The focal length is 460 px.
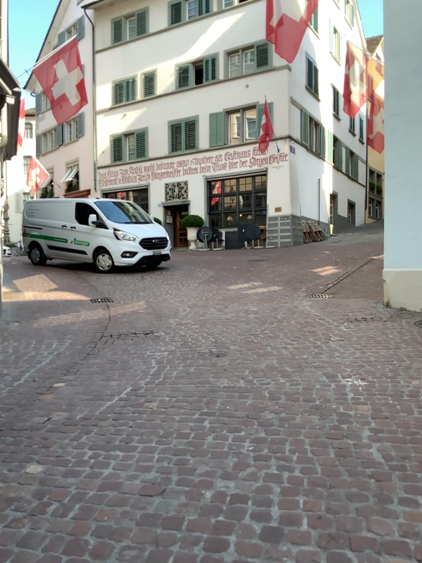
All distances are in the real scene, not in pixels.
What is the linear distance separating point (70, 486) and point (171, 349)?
233 cm

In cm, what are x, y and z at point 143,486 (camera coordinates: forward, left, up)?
(227, 34, -101)

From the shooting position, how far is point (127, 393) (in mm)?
3498

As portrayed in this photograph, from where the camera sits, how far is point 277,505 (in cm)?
205

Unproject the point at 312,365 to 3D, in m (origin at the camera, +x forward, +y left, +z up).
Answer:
(3.92, -0.85, -0.72)

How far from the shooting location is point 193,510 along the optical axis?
6.74 feet

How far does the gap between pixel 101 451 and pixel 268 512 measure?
3.57ft

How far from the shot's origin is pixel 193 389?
3.52 metres

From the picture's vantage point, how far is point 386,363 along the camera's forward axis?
12.7ft

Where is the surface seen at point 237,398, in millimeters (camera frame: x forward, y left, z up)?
(3295, -181, -841)

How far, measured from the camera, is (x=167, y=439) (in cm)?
273

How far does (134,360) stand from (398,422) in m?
2.38

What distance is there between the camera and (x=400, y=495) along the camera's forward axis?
82.0 inches

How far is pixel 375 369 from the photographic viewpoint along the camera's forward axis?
3.73 m

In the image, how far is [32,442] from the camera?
2.83 m

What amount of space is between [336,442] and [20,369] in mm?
2879
